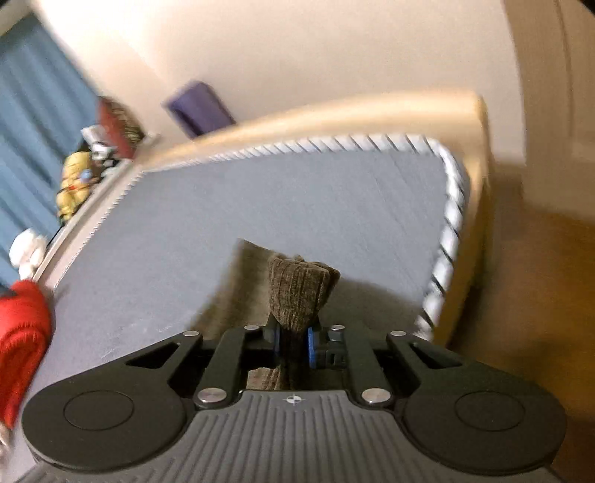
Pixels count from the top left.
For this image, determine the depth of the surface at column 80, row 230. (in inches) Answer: 47 inches
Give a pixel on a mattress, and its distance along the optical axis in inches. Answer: column 260, row 207, 21 inches
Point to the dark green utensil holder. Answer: I'd need a view that shows the dark green utensil holder, and this one doesn't.
